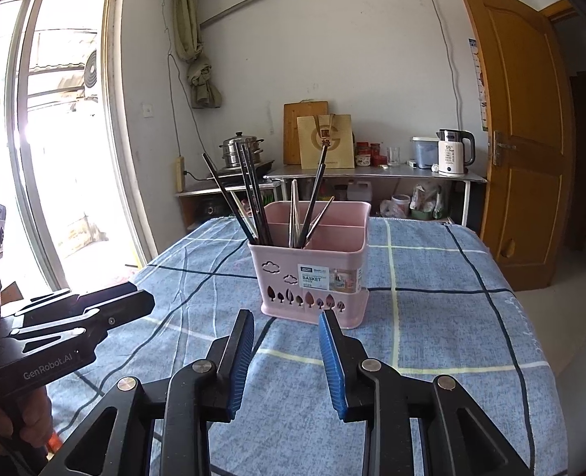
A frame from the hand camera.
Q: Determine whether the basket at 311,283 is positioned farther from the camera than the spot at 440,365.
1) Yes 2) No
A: 1
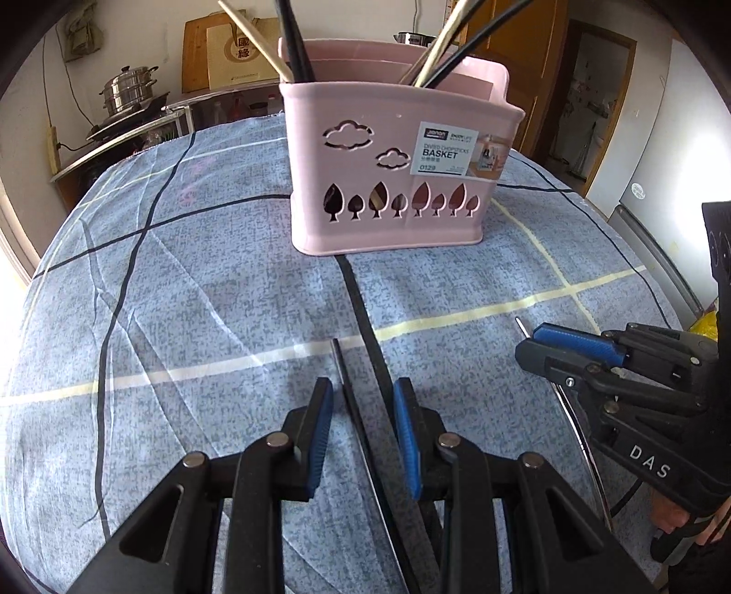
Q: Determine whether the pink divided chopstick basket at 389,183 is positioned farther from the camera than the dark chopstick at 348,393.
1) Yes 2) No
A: 1
